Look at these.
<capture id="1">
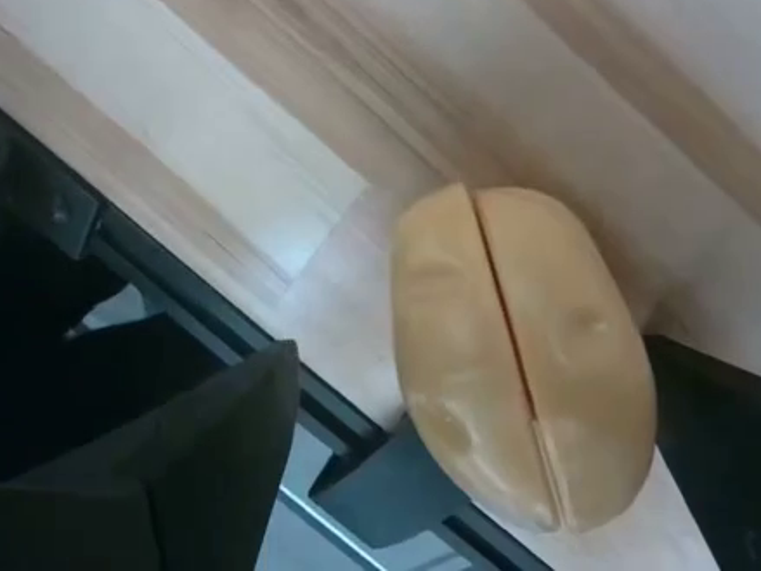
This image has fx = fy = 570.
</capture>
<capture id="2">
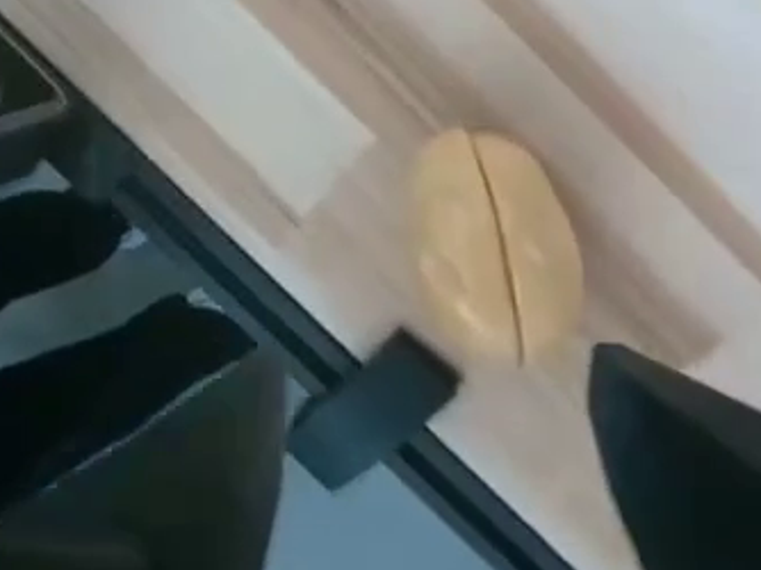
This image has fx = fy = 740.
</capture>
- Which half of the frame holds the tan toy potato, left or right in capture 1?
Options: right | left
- right
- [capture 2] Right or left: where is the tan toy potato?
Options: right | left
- right
